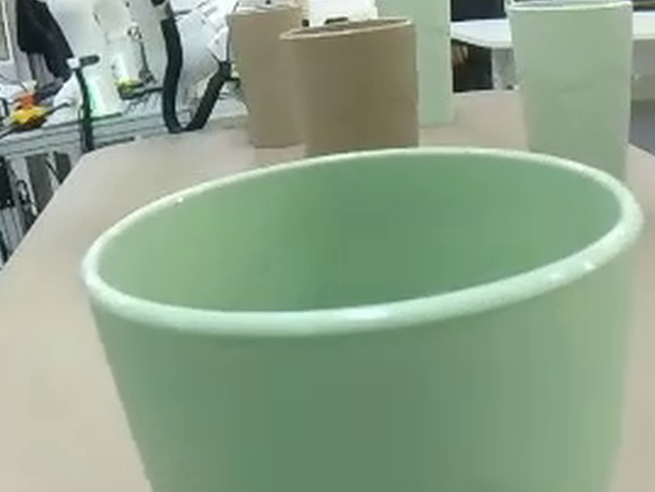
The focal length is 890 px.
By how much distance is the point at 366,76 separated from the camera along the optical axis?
21.10 inches

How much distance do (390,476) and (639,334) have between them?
1.199ft

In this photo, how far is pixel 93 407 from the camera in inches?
18.29

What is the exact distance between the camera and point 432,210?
0.446ft

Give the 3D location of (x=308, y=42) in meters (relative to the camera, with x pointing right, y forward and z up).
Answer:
(-0.011, 0.539, 0.125)

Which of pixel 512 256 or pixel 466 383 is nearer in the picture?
pixel 466 383

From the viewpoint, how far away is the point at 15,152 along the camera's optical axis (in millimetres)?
2329

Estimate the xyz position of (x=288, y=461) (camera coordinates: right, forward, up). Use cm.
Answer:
(-0.4, 9.0, -2.2)

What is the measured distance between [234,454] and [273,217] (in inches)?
1.97

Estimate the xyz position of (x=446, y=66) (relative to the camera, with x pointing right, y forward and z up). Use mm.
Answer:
(129, 947, 195)

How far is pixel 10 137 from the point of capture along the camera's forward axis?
2.360 metres

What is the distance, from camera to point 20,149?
2.326 m

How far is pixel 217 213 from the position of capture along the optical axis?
13.1 centimetres

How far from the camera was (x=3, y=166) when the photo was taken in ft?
8.180

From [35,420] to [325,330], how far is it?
42.6 centimetres

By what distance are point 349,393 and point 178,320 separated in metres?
0.019

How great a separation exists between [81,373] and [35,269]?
0.949ft

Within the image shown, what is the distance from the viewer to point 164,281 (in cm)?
12.3

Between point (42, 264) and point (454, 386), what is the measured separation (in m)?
0.746
